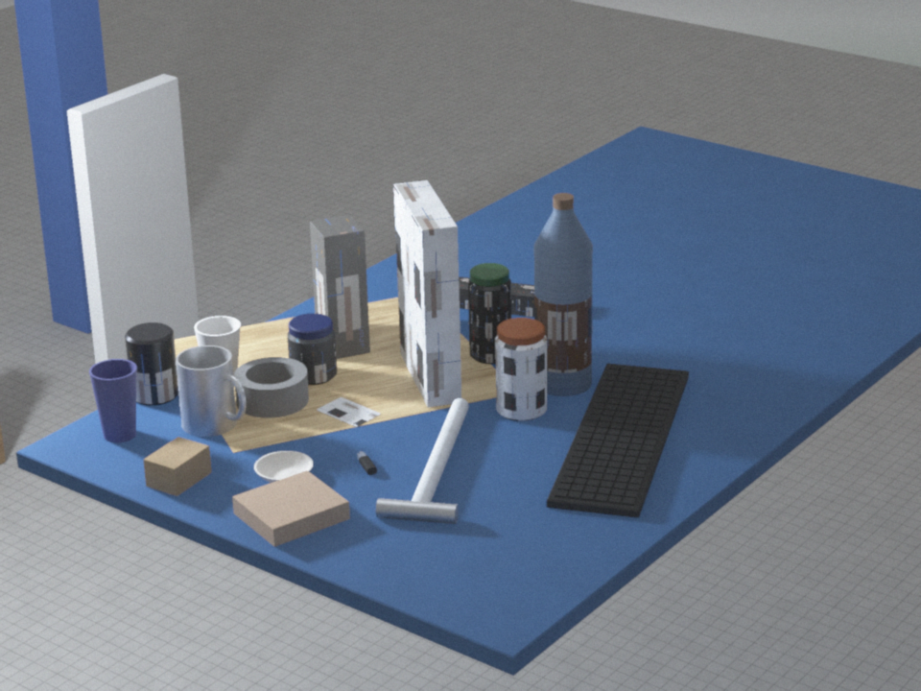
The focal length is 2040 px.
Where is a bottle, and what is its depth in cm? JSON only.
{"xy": [565, 298], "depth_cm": 305.3}
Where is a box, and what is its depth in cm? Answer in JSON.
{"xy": [342, 281], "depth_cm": 320.2}
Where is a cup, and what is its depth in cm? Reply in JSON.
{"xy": [115, 398], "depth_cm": 298.3}
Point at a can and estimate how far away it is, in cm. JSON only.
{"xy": [153, 362], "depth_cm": 309.2}
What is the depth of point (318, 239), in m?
3.193
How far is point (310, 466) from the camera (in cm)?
290.6
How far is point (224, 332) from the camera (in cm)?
321.1
